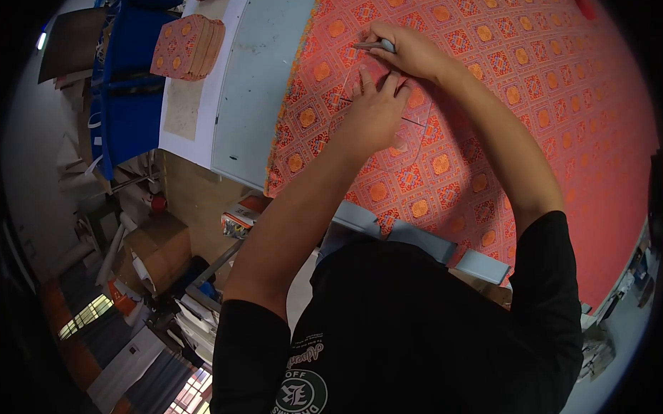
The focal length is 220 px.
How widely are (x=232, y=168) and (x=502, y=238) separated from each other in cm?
68.3

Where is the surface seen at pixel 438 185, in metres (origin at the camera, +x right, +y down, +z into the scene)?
(0.211, -0.042, 0.396)

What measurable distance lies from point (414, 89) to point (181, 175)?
2.249m

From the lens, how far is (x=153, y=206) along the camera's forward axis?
2101 millimetres

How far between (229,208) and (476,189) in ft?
5.995

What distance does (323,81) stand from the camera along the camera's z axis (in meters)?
0.378

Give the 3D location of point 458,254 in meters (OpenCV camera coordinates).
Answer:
(0.292, 0.110, 0.435)

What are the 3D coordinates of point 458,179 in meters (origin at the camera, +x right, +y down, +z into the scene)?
(0.252, -0.054, 0.379)

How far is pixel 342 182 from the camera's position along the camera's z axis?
28.0 cm

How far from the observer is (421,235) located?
0.448 m

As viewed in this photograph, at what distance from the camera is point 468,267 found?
454 millimetres

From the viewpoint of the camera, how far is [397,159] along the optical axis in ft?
1.311

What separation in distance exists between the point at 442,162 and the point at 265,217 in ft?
1.088

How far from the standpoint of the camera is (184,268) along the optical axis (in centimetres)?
218.6

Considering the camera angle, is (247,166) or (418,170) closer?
(418,170)

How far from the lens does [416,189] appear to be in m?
0.413

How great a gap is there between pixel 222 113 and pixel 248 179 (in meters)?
0.189

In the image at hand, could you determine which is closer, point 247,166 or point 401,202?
point 401,202

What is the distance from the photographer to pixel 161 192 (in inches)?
83.34

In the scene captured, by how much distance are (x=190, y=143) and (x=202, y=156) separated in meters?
0.075
